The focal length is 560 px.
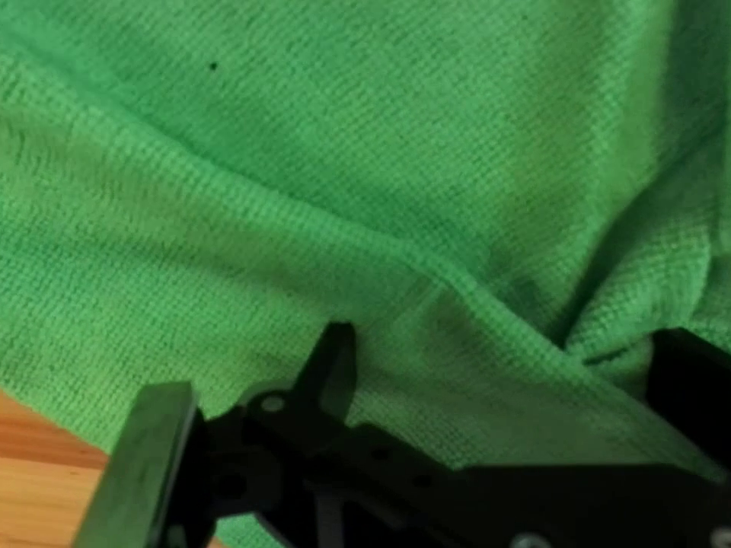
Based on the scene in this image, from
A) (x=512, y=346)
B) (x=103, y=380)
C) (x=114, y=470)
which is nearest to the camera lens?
(x=114, y=470)

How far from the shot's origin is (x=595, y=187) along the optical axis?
13.9cm

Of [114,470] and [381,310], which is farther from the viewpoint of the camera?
[381,310]

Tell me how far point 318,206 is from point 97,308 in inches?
2.73

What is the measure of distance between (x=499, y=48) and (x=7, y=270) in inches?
5.69

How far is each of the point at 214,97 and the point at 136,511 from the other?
0.101m

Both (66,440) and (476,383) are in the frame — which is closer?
(476,383)

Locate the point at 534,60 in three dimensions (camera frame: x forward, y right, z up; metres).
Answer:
(0.135, 0.042, 0.053)

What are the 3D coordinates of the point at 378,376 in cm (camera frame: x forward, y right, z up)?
(15.7, 0.4, -2.9)

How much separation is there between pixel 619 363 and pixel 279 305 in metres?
0.093

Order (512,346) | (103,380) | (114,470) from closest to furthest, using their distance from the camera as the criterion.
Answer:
(114,470) < (512,346) < (103,380)

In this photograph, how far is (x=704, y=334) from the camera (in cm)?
13.7

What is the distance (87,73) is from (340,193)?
7.1 centimetres

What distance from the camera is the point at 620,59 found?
0.131 m

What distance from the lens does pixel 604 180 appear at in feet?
0.454

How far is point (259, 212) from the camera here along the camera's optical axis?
5.72 inches

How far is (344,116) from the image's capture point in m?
0.142

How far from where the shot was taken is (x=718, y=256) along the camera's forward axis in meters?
0.130

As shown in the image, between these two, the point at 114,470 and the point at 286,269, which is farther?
the point at 286,269

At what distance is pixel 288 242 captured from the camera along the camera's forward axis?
0.147 m

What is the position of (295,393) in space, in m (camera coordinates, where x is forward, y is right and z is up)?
(0.115, -0.014, -0.024)

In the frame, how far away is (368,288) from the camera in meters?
0.149

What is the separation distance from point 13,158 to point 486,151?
12.2 centimetres
